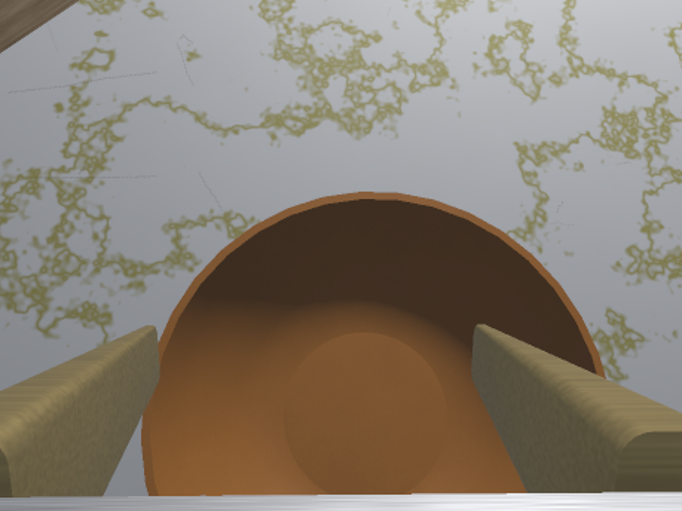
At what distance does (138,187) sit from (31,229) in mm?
49

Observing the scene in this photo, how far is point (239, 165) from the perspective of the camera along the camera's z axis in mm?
273

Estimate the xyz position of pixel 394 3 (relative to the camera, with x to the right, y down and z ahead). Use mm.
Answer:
(28, -131, 305)

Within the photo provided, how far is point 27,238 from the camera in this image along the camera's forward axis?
25.3 centimetres

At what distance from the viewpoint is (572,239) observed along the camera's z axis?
0.921 feet

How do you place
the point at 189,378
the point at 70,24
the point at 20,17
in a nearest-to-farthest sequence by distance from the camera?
1. the point at 189,378
2. the point at 70,24
3. the point at 20,17

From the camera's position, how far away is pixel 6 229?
25.3 centimetres

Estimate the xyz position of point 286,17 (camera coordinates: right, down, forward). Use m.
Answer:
(-0.028, -0.121, 0.296)

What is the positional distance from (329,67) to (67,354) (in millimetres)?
180

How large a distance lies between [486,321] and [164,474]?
0.138 meters

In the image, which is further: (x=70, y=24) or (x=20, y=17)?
(x=20, y=17)

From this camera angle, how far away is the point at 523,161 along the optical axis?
289 mm

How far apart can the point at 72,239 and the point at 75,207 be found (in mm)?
15

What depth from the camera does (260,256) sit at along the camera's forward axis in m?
0.224

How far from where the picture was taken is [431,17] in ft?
1.002

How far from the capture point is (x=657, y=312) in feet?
0.904
